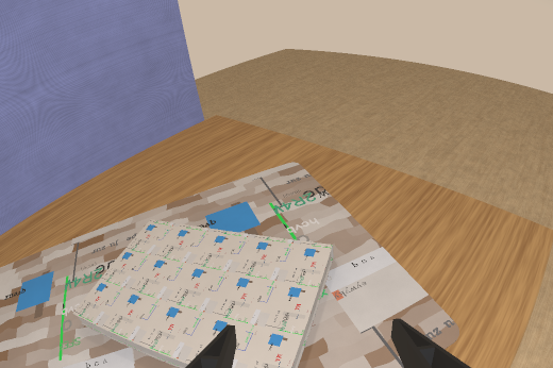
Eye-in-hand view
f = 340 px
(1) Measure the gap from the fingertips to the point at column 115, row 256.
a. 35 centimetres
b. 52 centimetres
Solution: a. 35 centimetres
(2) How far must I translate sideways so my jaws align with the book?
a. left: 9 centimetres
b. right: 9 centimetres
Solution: a. left: 9 centimetres
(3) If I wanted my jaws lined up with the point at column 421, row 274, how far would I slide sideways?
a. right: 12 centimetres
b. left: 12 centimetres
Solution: a. right: 12 centimetres
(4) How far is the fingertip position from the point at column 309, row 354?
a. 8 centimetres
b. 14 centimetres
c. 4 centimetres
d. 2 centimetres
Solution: b. 14 centimetres
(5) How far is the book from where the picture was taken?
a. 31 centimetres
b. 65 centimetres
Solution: a. 31 centimetres
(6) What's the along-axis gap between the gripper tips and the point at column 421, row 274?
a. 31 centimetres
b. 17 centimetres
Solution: b. 17 centimetres
